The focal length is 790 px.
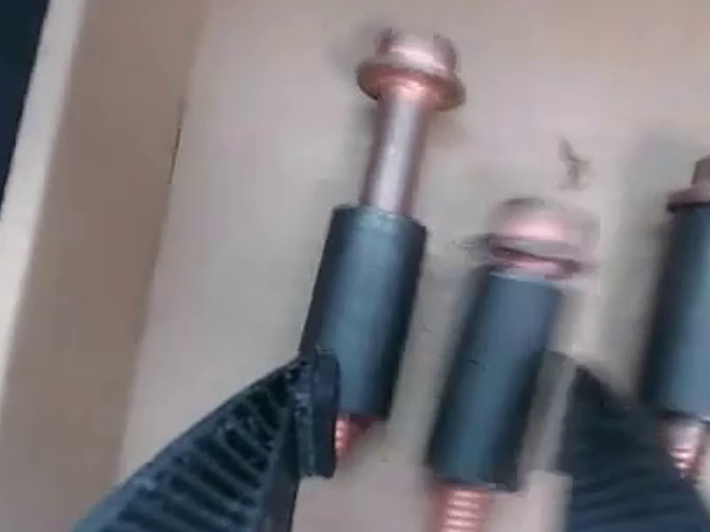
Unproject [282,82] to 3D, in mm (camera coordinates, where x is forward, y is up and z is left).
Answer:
(159, 37, 15)

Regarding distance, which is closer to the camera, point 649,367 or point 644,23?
point 649,367

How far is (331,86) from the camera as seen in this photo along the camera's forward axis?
0.516ft

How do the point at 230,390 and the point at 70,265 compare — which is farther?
the point at 230,390

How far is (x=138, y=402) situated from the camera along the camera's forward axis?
151mm

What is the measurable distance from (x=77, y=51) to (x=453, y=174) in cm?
7.0

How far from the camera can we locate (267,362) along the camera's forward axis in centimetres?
14.9

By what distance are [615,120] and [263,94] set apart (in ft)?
0.226

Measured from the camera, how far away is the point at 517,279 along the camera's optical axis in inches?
5.25

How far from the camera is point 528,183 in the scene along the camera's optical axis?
5.87 inches

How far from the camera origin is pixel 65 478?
13.1 cm

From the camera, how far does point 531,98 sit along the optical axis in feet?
0.498

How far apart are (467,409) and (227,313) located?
0.165ft

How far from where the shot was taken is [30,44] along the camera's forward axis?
16.8cm

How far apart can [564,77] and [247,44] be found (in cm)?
6.4

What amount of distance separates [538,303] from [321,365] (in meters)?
0.039

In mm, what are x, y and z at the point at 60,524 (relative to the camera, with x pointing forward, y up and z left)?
(131, -42, 48)

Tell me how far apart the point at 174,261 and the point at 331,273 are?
35 mm

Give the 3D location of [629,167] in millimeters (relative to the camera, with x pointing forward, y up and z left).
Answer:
(147, 18, -51)

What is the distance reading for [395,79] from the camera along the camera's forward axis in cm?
14.5

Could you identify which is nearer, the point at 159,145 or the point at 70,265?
the point at 70,265
